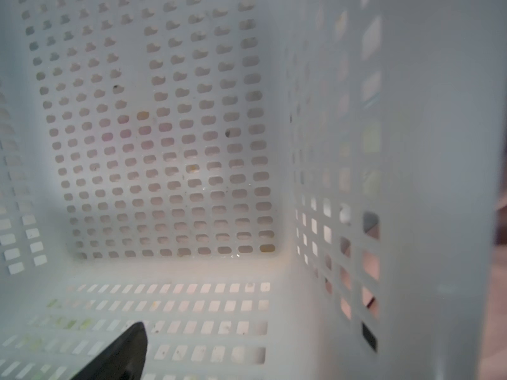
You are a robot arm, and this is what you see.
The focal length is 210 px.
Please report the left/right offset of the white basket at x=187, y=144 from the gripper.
4.5 cm to the left

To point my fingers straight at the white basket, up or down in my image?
Up

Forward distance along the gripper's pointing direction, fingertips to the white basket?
9.8 cm

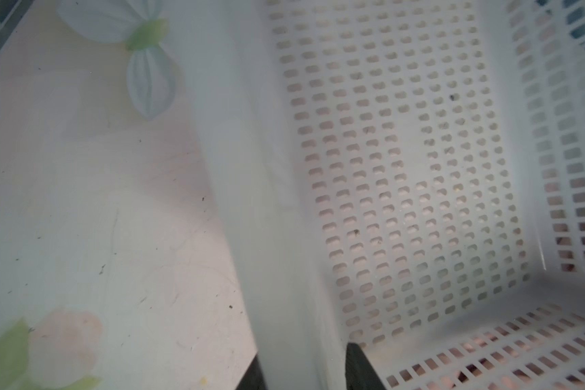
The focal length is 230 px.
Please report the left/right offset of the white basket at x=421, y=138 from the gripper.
8.1 cm to the right

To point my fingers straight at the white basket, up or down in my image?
Up

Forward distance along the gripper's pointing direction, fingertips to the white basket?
10.3 cm

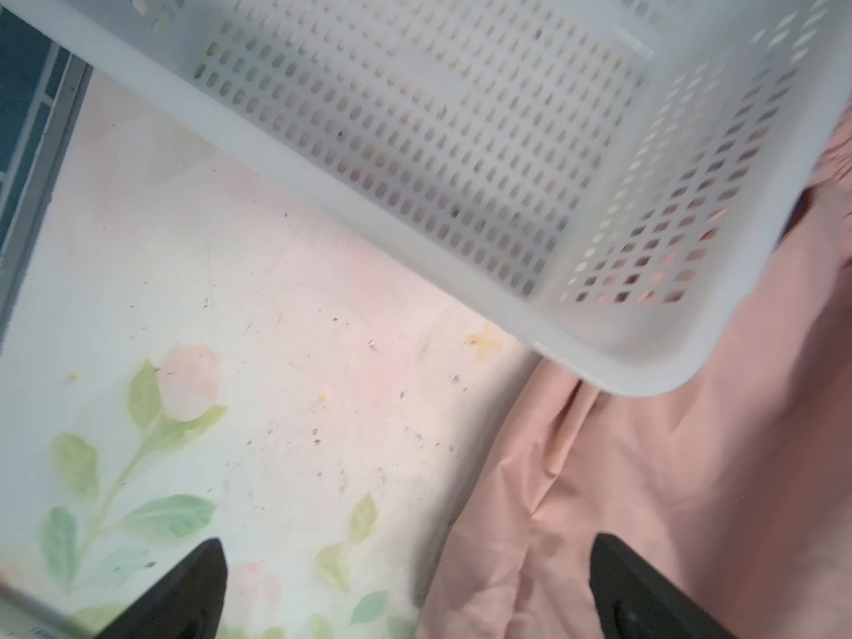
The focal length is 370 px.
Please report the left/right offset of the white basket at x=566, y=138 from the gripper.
11.6 cm to the right

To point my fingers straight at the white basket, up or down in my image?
Up

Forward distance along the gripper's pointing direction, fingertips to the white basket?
23.1 cm

